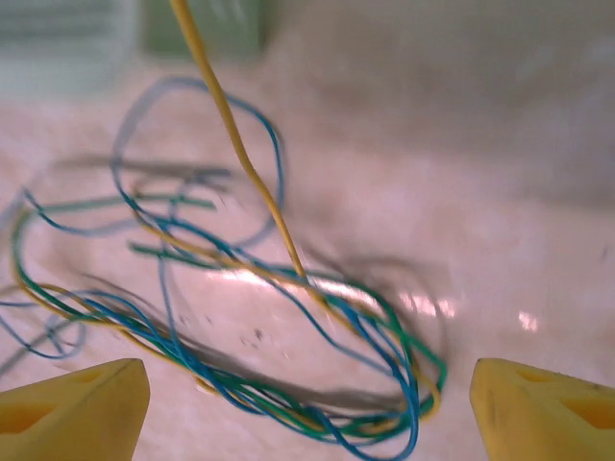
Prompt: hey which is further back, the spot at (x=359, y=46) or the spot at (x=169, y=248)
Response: The spot at (x=169, y=248).

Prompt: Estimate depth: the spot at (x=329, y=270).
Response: Approximately 17.2 centimetres.

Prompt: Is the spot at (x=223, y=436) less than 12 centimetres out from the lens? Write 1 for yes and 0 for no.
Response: 0

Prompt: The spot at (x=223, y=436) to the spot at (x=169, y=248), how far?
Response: Approximately 12.1 centimetres.

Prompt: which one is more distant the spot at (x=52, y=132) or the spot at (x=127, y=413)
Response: The spot at (x=52, y=132).

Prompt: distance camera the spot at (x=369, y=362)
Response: Approximately 18.0 centimetres.

